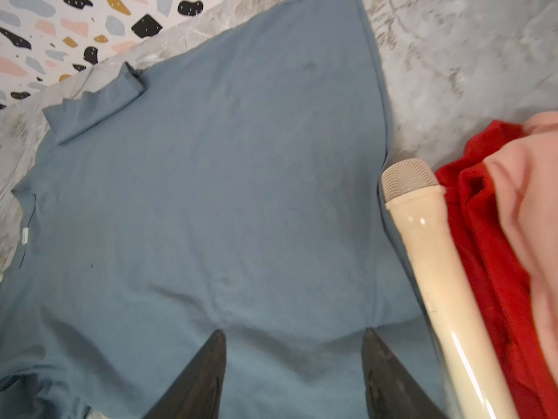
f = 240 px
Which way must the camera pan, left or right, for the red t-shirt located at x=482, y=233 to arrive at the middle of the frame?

Right

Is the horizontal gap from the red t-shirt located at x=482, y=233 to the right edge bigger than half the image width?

No

